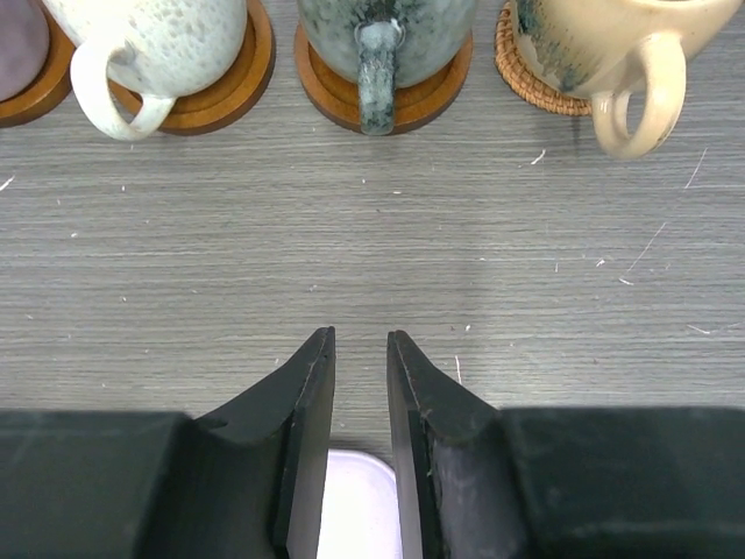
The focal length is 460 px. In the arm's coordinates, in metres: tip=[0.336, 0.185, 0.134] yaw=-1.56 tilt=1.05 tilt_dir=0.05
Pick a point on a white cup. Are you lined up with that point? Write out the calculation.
White cup: at (164, 49)
Going straight down, the gripper lands at: (376, 350)
Gap right in the picture ≈ -0.099 m
Gap up in the picture ≈ 0.146 m
Picture right, in the arm's axes = (cos(yaw), sin(yaw)) = (cos(-1.56), sin(-1.56)) = (0.011, -1.000)
Picture up, in the arm's axes = (-sin(yaw), cos(yaw)) = (1.000, 0.011)
Move = gap right * picture right + gap up * picture up = -0.099 * (0.011, -1.000) + 0.146 * (1.000, 0.011) = (0.145, 0.101) m
Target = tip + move = (0.336, 0.185) + (0.145, 0.101) = (0.481, 0.286) m
Length of the move = sqrt(0.145^2 + 0.101^2) = 0.177 m
Lined up (within 0.02 m)? 0.177 >= 0.02, so no
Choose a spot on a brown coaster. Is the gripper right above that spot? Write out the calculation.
Brown coaster: at (423, 101)
Going straight down, the gripper lands at: (376, 350)
Gap right in the picture ≈ 0.031 m
Gap up in the picture ≈ 0.146 m
Picture right, in the arm's axes = (cos(yaw), sin(yaw)) = (cos(-1.56), sin(-1.56)) = (0.011, -1.000)
Picture up, in the arm's axes = (-sin(yaw), cos(yaw)) = (1.000, 0.011)
Move = gap right * picture right + gap up * picture up = 0.031 * (0.011, -1.000) + 0.146 * (1.000, 0.011) = (0.146, -0.029) m
Target = tip + move = (0.336, 0.185) + (0.146, -0.029) = (0.482, 0.156) m
Length of the move = sqrt(0.146^2 + (-0.029)^2) = 0.149 m
Lined up (within 0.02 m)? 0.149 >= 0.02, so no
